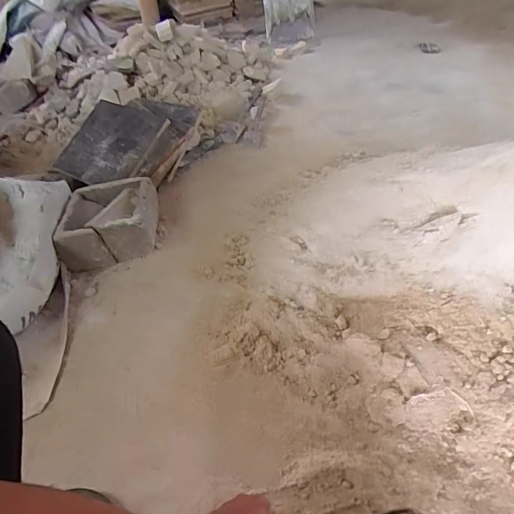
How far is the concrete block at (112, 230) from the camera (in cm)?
98.9
